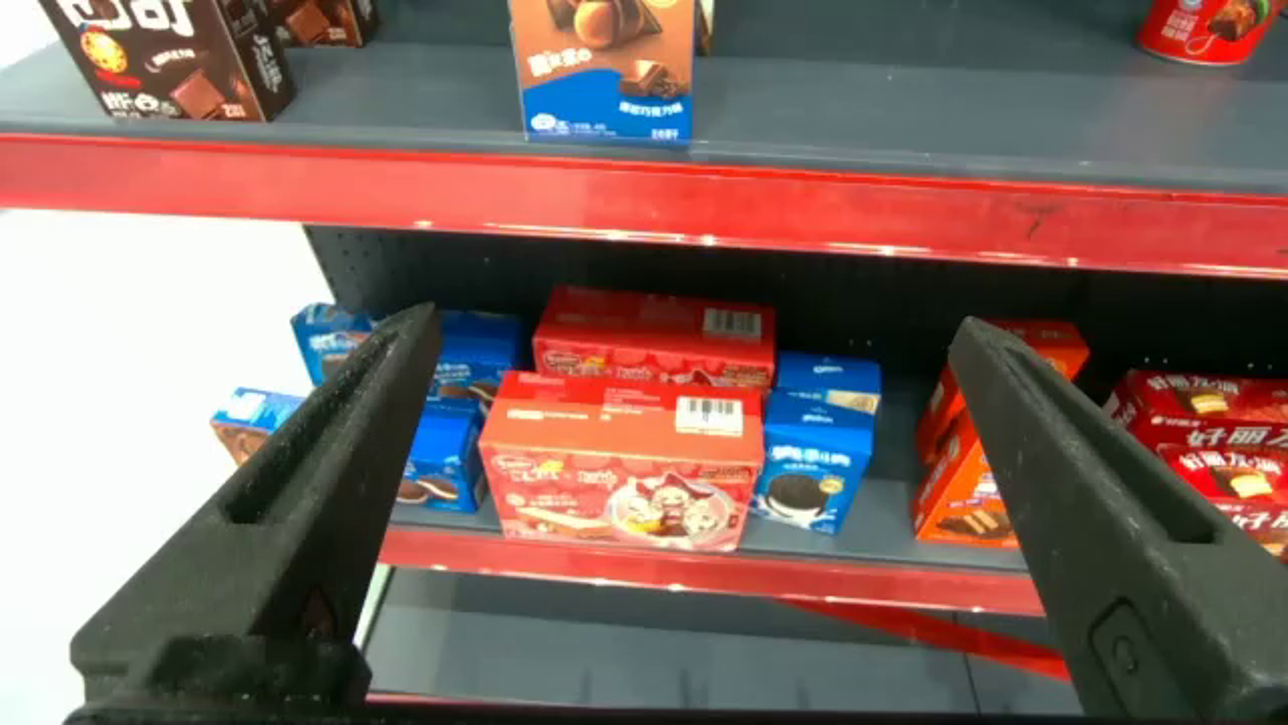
> Tell me how long the red box at [626, 474] is, end to end. Measure in centimeters.
23 cm
> i need the depth for the blue box at [602, 73]
Measure in centimeters.
32 cm
> Not the pixel distance, the real one: how far is the blue box at [602, 73] from the red box at [626, 474]? Measure in centimeters.
33 cm
